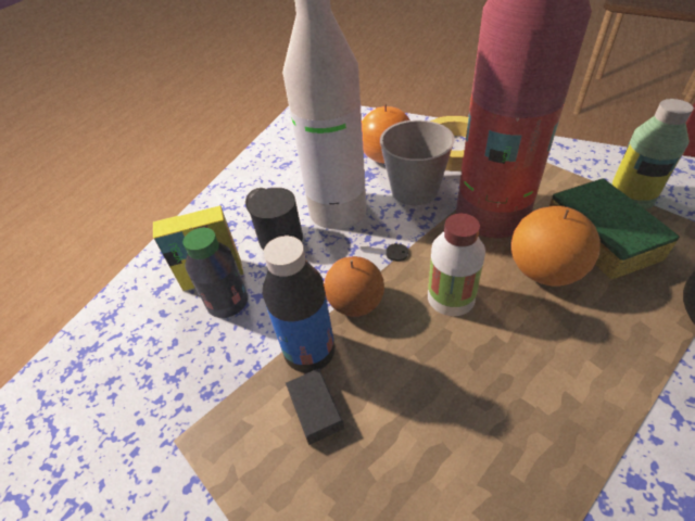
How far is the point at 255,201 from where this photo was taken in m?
0.513

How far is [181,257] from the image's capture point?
1.545 ft

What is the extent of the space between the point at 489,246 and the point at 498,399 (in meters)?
0.188

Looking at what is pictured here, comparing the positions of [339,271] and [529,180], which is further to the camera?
[529,180]

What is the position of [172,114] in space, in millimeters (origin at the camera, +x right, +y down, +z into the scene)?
(-912, -760, 2317)

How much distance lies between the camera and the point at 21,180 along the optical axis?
2004 millimetres

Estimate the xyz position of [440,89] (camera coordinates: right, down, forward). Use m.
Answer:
(0.475, -0.875, 2.279)

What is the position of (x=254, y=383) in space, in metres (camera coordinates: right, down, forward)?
(-0.087, 0.116, 0.419)

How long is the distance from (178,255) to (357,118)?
0.237m

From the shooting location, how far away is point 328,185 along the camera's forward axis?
50.6 centimetres

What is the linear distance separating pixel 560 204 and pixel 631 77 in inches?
87.99

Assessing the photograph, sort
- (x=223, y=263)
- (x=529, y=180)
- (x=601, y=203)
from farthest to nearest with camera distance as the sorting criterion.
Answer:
(x=601, y=203) → (x=529, y=180) → (x=223, y=263)

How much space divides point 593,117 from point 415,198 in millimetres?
1844

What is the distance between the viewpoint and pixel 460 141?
0.665m

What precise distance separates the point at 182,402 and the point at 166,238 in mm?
160

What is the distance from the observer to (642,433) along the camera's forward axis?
0.363m

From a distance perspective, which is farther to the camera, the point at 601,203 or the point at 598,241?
the point at 601,203

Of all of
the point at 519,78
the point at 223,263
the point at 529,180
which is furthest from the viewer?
the point at 529,180

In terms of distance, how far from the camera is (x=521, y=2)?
13.93 inches

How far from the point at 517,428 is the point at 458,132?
17.66 inches

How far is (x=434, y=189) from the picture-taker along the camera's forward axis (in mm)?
561

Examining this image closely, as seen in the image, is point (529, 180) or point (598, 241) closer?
point (598, 241)

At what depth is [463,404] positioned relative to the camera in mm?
390
